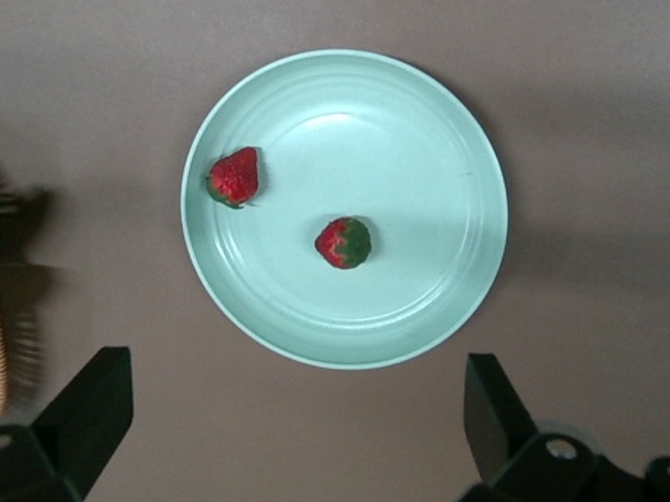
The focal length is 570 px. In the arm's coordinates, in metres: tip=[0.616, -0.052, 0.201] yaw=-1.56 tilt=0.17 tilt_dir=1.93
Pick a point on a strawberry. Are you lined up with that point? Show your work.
Strawberry: at (341, 243)
Where the gripper would land: (367, 227)
Offset right in the image ~ -0.013 m
Offset up in the image ~ -0.006 m
Image right, in the arm's axes = (cos(yaw), sin(yaw)) = (cos(-1.56), sin(-1.56)) = (0.011, -1.000)
Image up, in the arm's axes = (-sin(yaw), cos(yaw)) = (1.000, 0.011)
Move = offset right * image right + offset up * image up = -0.013 * (0.011, -1.000) + (-0.006) * (1.000, 0.011) = (-0.006, 0.013) m
Target = tip + move = (0.616, -0.052) + (-0.006, 0.013) = (0.610, -0.039) m
Distance to move = sqrt((-0.006)**2 + 0.013**2) = 0.014 m
Lined up (within 0.02 m)? 0.014 < 0.02, so yes
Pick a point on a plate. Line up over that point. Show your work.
Plate: at (357, 135)
Where the gripper would land: (367, 227)
Offset right in the image ~ -0.006 m
Offset up in the image ~ 0.056 m
Image right, in the arm's axes = (cos(yaw), sin(yaw)) = (cos(-1.56), sin(-1.56)) = (0.011, -1.000)
Image up, in the arm's axes = (-sin(yaw), cos(yaw)) = (1.000, 0.011)
Move = offset right * image right + offset up * image up = -0.006 * (0.011, -1.000) + 0.056 * (1.000, 0.011) = (0.056, 0.007) m
Target = tip + move = (0.616, -0.052) + (0.056, 0.007) = (0.672, -0.045) m
Distance to move = sqrt(0.056**2 + 0.007**2) = 0.056 m
Lined up already (within 0.02 m)? 0.056 >= 0.02, so no
